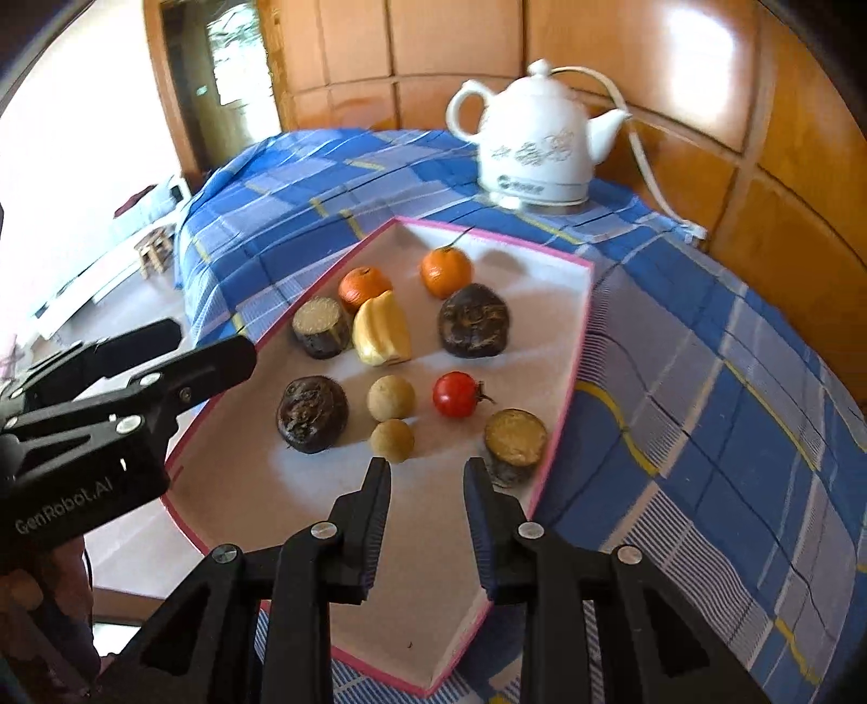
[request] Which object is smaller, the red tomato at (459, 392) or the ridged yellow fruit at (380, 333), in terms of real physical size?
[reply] the red tomato
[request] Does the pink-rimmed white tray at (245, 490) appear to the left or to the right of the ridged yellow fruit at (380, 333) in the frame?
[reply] left
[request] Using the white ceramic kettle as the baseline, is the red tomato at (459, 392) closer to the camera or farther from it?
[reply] closer
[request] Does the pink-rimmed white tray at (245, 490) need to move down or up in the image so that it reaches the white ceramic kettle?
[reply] up
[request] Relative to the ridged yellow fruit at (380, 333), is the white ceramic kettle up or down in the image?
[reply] up
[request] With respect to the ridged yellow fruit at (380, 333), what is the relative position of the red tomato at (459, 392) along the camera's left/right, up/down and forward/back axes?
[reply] 4.5 cm right, 3.5 cm down, 2.7 cm back
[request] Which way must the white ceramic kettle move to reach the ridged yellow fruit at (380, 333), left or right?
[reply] left
